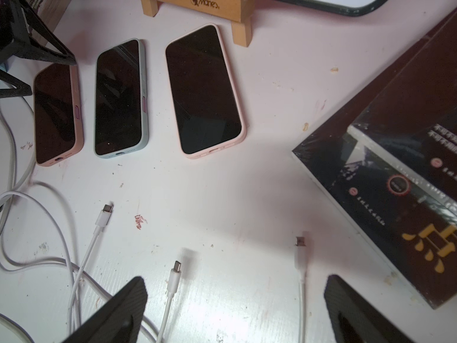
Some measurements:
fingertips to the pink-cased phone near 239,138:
138 millimeters.
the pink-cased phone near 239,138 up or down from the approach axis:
Up.
